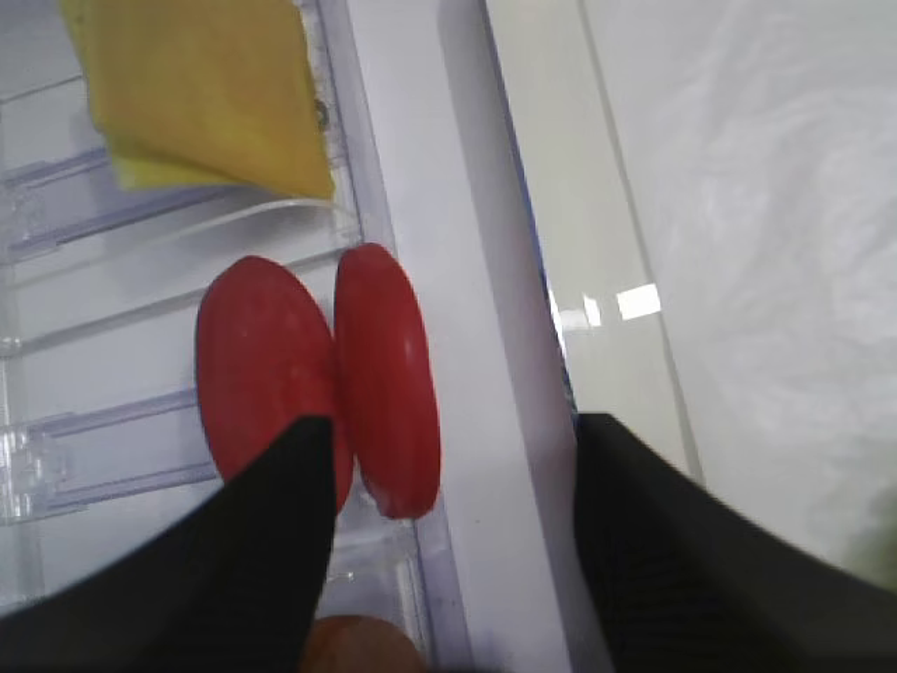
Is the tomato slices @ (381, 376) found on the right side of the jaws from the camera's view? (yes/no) no
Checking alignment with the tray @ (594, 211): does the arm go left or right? right
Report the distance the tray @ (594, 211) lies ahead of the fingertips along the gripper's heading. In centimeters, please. 12.8 cm
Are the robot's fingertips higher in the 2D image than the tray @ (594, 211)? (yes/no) no
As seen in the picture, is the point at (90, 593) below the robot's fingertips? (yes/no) yes
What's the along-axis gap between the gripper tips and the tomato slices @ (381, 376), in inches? 2.4 in
